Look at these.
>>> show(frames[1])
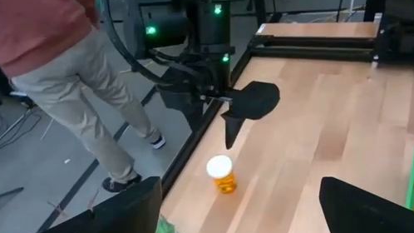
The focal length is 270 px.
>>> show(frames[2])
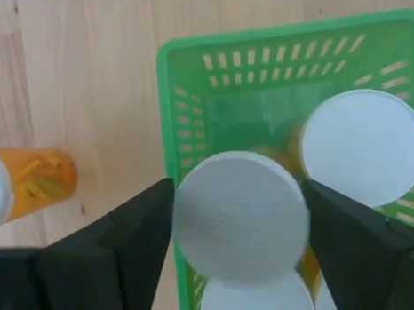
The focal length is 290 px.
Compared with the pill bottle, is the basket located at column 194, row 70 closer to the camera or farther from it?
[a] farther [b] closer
[a]
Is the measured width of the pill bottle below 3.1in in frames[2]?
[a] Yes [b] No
[a]
